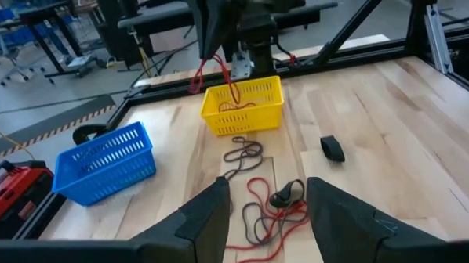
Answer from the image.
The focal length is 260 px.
Tell me: right or left, which direction moves the gripper toward the blue basket at (108, 167)?
left
Relative to the yellow basket at (255, 117), tell me if the blue basket at (108, 167) is right or left in the image.
left
Using the blue basket at (108, 167) as the anchor, which vertical direction in the image is the yellow basket at (255, 117)? Answer up or down.
up
